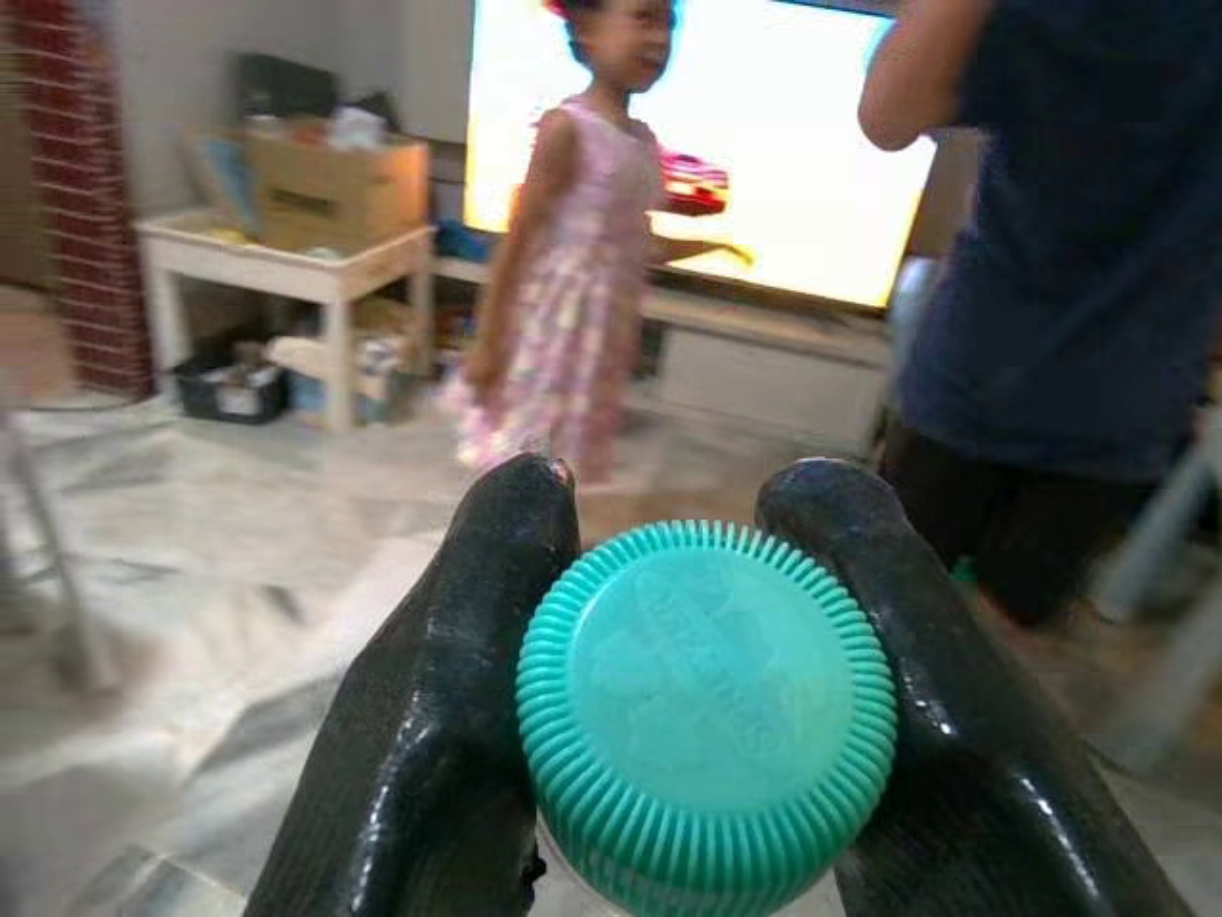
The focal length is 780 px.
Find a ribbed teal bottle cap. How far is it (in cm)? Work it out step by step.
Location: (703, 717)
Edge pixels: (520, 718), (896, 718)
Span in the image = 896 - 520 = 376 px
Real span ≈ 3.1 cm
Depth = focal length * real span / span in the image = 780 * 3.1 / 376 = 6.4 cm
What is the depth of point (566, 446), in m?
1.186
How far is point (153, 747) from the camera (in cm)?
103.1
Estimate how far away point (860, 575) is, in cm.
7.2
